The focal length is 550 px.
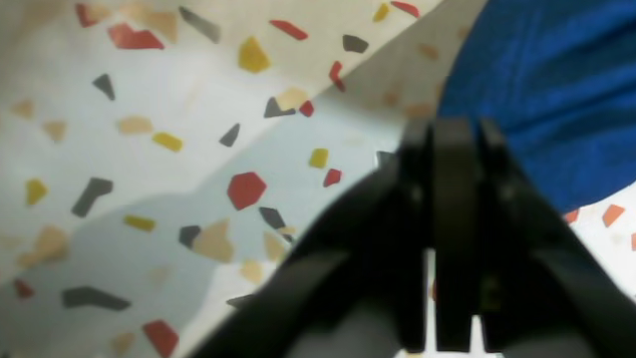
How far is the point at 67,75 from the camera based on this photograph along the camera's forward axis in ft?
0.685

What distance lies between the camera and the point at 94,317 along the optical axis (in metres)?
0.208

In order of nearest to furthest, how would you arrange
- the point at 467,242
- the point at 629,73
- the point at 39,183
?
the point at 467,242, the point at 39,183, the point at 629,73

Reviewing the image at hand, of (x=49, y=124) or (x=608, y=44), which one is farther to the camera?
(x=608, y=44)

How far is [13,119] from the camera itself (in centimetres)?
20.4

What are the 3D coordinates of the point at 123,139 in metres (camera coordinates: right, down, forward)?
(-0.066, -0.014, 0.213)

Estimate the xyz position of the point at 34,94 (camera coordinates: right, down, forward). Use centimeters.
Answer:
(-9.0, -2.8, 20.6)

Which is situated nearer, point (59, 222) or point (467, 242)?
point (467, 242)

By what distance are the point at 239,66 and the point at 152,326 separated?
0.100m

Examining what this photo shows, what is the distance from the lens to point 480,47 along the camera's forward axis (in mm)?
238

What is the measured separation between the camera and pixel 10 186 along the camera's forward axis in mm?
204

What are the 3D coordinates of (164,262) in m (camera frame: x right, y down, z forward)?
(-0.053, 0.030, 0.213)

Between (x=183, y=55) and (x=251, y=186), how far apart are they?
5.4cm

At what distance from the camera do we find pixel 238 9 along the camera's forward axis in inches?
8.80

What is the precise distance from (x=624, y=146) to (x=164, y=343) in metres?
0.217

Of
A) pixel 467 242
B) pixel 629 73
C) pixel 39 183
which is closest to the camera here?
pixel 467 242

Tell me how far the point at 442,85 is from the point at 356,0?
0.167 ft

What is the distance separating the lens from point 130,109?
0.702 ft

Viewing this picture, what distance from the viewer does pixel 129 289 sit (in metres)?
0.211

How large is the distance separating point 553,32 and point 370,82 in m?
0.093

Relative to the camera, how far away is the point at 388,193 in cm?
9.7

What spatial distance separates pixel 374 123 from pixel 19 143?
0.122m
